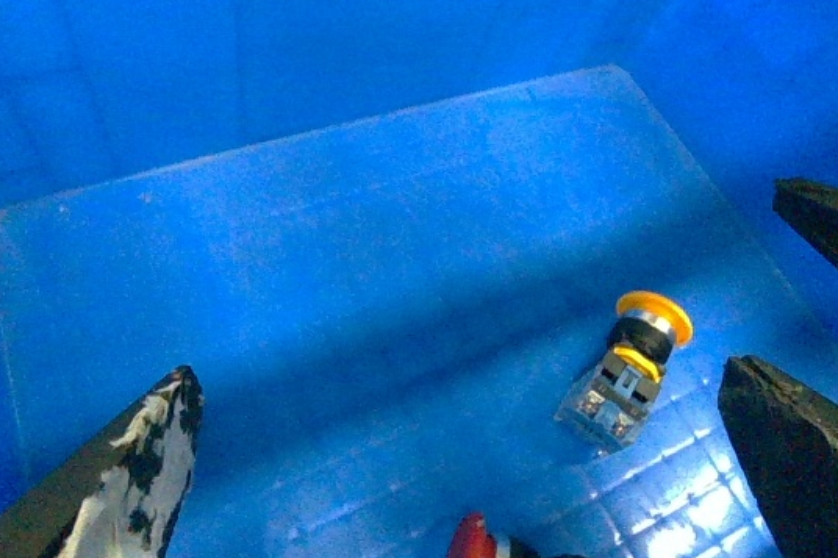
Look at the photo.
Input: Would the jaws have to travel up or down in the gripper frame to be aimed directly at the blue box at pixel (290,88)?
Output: down
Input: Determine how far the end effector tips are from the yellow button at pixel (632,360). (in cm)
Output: 21.4cm
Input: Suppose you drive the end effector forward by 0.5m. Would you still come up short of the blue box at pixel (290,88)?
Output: no
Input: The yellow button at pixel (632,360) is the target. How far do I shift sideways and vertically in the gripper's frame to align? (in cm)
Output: 9.3cm to the right, 12.4cm down
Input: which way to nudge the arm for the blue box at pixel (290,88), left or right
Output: left
